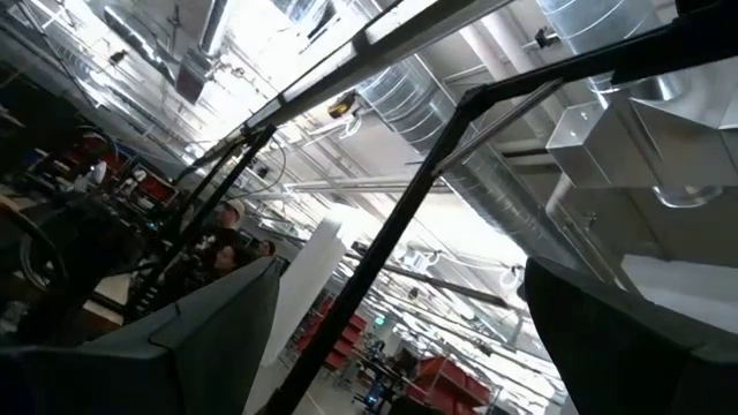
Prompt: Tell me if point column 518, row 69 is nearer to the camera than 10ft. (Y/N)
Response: Y

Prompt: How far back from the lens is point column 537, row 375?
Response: about 14.0ft

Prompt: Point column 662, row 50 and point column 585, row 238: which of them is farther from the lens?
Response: point column 585, row 238

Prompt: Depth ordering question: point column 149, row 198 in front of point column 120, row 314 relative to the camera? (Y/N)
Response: N

